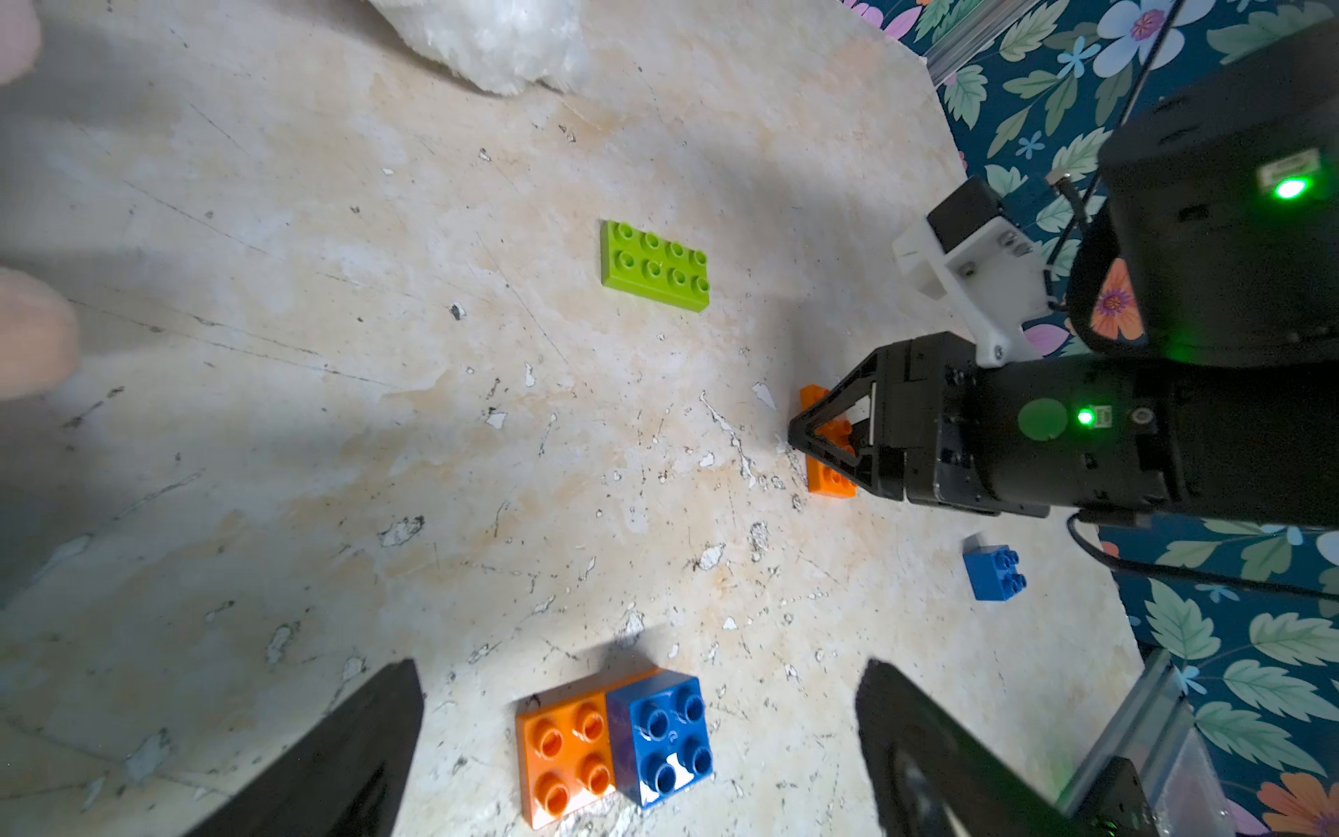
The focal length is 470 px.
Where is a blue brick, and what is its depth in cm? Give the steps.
Location: (657, 710)
Endpoints: (611, 746), (707, 732)
Span in pixels = sqrt((707 - 611)^2 + (746 - 732)^2) = 97 px
Actual span ≈ 3.6 cm
Distance = focal length * actual span / span in pixels = 470 * 3.6 / 97 = 17.4 cm
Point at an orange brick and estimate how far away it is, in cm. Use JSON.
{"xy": [839, 437], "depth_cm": 26.0}
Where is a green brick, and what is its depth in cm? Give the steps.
Location: (653, 268)
Endpoints: (646, 298), (663, 240)
Span in pixels = sqrt((663 - 646)^2 + (298 - 240)^2) = 60 px
Actual span ≈ 3.3 cm
Distance = focal length * actual span / span in pixels = 470 * 3.3 / 60 = 25.9 cm
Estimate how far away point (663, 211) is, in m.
0.28
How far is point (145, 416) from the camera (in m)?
0.14
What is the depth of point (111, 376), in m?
0.14
